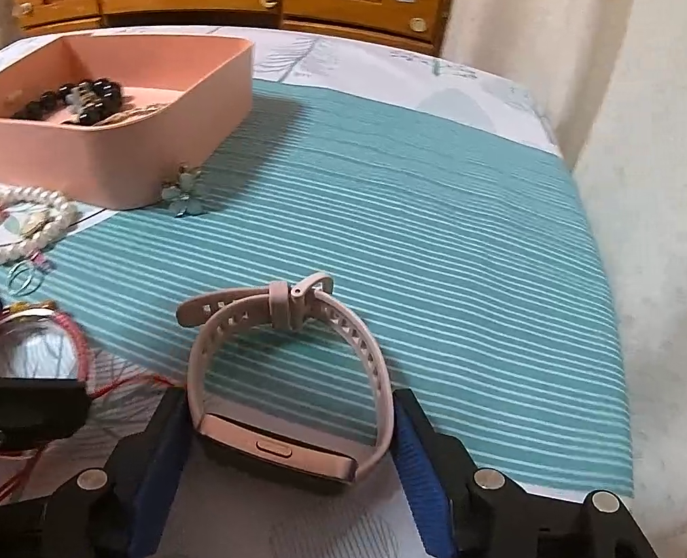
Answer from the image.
The camera's distance to the spot at pixel (238, 359) comes out to 0.13 metres.
The estimated distance from the spot at pixel (450, 476) to the spot at pixel (388, 520) is 0.04 metres.
The spot at pixel (334, 41) sits 0.36 metres from the camera.
The spot at pixel (238, 359) lies at a distance from the spot at pixel (334, 41) of about 0.34 metres.
